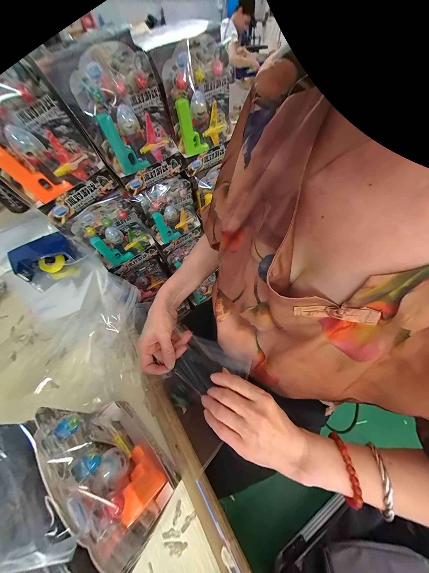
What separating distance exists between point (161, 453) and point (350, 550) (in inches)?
31.74

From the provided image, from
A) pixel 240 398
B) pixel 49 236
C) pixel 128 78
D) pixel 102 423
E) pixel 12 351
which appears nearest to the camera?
pixel 240 398

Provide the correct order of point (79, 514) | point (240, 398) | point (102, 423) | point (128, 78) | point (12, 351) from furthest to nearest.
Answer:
point (12, 351) > point (128, 78) > point (102, 423) > point (240, 398) > point (79, 514)

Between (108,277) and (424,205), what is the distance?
0.502 metres

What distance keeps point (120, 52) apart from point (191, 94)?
0.419ft

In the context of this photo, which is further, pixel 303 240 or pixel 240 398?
pixel 240 398

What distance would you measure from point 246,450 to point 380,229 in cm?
23.9

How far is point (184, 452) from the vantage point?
0.897ft

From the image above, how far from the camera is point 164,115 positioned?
1.196 ft

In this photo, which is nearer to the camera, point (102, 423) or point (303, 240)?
point (303, 240)

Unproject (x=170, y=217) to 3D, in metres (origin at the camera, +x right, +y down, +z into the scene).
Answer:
(-0.125, -0.196, 0.515)

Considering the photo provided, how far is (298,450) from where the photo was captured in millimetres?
211

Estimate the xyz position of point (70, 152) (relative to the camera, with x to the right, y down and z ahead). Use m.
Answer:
(-0.260, -0.242, 0.327)

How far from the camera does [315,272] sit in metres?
0.169

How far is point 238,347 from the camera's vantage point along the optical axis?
28.9 cm

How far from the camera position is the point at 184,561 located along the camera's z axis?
226 millimetres

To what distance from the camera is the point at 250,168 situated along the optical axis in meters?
0.182

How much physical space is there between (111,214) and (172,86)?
10.73 inches

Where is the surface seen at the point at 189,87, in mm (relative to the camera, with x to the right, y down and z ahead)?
(-47, -382, 348)

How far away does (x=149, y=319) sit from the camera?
32.0 cm

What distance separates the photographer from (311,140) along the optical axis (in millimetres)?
135

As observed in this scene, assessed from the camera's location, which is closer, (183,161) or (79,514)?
(79,514)

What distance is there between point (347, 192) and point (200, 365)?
29.3 cm
